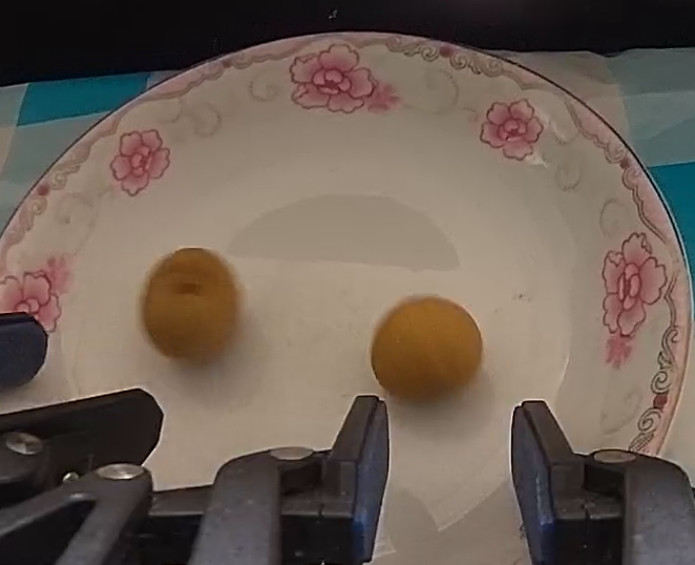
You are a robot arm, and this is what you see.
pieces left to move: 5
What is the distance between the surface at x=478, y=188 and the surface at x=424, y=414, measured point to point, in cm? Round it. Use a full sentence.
The distance separating the surface at x=478, y=188 and the surface at x=424, y=414 is roughly 7 cm.
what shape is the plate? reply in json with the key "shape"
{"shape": "round"}
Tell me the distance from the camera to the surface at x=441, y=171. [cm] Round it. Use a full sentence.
Looking through the camera, the surface at x=441, y=171 is about 23 cm away.
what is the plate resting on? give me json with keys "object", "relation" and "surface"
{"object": "plate", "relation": "on", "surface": "blue and white checked cloth or covering"}
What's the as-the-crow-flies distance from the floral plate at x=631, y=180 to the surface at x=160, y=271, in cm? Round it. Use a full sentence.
As the crow flies, the floral plate at x=631, y=180 to the surface at x=160, y=271 is 12 cm.
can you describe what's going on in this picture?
two small, roundish yellow-brown things that look like fruit are sitting on a white plate with pink flowers around its rim. dark gripper jaws reach in from the bottom of the view, and there's a blue and white patterned surface under the plate.
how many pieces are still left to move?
5 pieces
